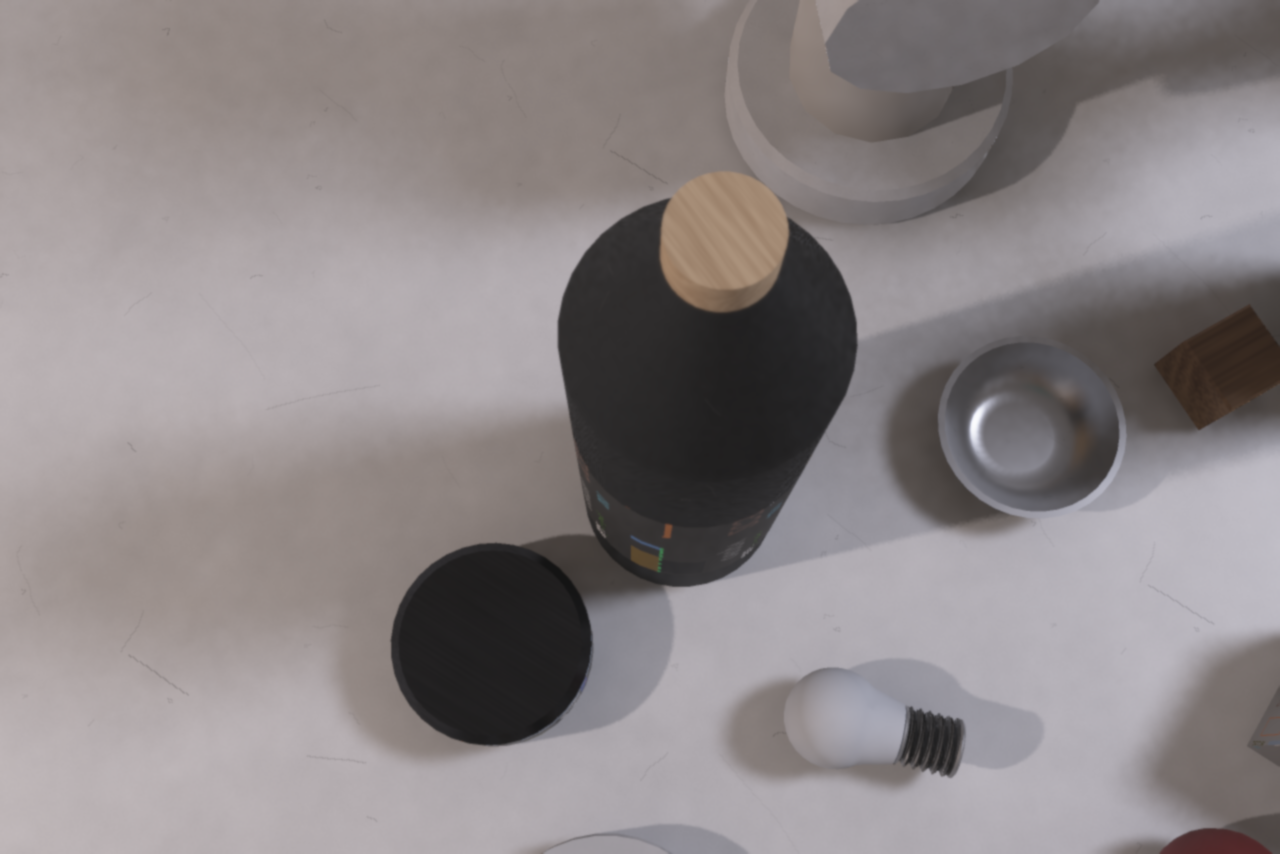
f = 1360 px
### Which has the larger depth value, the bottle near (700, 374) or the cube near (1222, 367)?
cube

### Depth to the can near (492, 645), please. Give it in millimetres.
571

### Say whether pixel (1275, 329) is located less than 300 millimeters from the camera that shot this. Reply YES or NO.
NO

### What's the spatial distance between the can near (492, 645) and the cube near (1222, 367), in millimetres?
341

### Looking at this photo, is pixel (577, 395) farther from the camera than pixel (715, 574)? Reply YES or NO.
NO

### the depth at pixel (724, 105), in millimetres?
671

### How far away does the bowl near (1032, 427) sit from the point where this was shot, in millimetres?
627

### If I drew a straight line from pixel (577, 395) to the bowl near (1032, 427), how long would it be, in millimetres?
310

